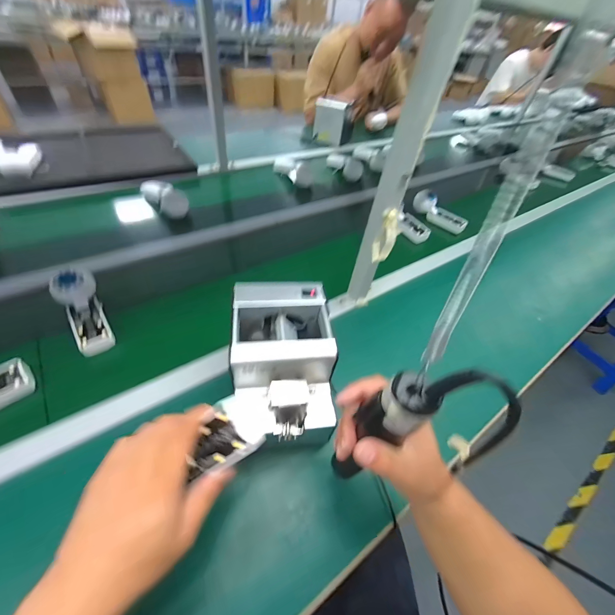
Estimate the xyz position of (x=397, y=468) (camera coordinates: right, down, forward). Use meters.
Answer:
(0.072, 0.128, 0.230)

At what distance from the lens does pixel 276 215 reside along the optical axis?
3.519 ft

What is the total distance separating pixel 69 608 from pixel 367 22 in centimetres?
166.0

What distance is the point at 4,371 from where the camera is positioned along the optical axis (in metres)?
0.405

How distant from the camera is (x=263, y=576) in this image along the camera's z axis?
0.337 m

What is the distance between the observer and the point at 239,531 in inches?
13.79

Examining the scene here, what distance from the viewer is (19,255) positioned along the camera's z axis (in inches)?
26.56

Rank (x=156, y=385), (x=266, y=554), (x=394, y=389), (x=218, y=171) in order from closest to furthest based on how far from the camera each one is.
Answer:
(x=394, y=389), (x=266, y=554), (x=156, y=385), (x=218, y=171)

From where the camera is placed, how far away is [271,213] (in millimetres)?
1083

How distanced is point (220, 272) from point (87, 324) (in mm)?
691

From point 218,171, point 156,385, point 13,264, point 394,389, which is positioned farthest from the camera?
point 218,171

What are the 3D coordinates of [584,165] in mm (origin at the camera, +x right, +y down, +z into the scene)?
(1431, -731, 1488)

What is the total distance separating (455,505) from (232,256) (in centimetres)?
107.1

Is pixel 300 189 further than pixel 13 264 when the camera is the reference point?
Yes

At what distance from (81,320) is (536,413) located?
1772mm

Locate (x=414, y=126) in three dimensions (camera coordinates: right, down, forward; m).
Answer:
(0.137, -0.231, 0.368)

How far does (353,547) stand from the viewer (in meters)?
0.365

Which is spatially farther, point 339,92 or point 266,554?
point 339,92

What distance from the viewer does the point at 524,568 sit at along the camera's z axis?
26.7cm

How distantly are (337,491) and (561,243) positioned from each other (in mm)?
971

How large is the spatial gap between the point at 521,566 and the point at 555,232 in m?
0.947

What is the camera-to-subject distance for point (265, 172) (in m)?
0.984

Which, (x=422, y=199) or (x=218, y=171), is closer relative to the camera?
(x=422, y=199)
